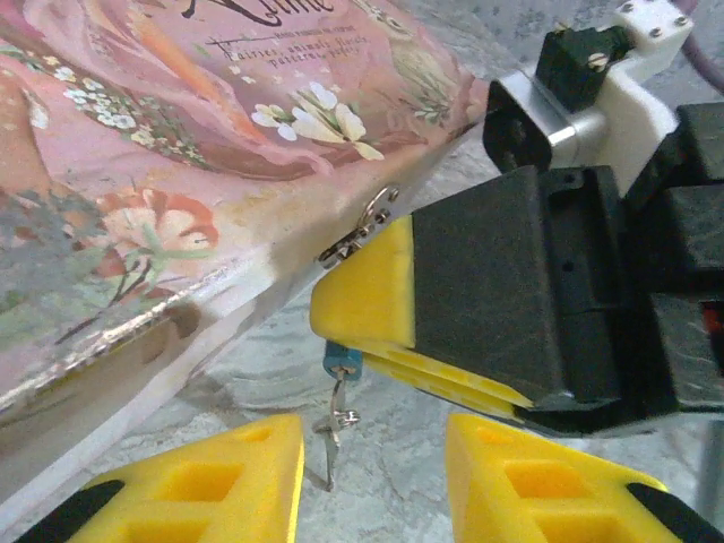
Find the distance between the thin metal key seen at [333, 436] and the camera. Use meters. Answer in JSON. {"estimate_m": 0.159}
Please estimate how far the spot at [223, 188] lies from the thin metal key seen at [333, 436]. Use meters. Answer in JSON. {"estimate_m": 0.106}
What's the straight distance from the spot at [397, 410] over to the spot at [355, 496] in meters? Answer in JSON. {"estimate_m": 0.040}
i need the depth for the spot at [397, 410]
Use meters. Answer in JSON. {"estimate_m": 0.186}
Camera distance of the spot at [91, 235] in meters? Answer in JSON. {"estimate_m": 0.068}
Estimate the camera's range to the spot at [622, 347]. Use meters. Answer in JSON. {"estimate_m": 0.096}
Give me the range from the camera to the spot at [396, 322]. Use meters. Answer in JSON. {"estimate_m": 0.099}
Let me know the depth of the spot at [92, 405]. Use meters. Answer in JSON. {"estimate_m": 0.076}
